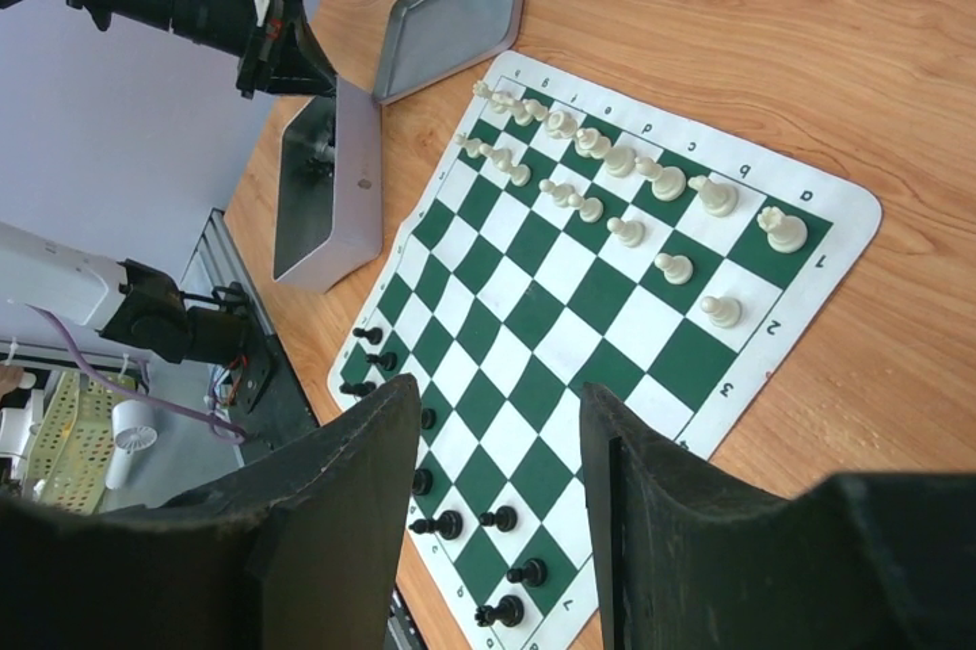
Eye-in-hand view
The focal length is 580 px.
Operator: How much does the wrist need to advance for the fingertips to be even with the board at (523, 310)?
Robot: 6.9in
Operator: Please find the distance between the black pawn at (507, 615) and the gripper's fingertips.
Robot: 9.6in
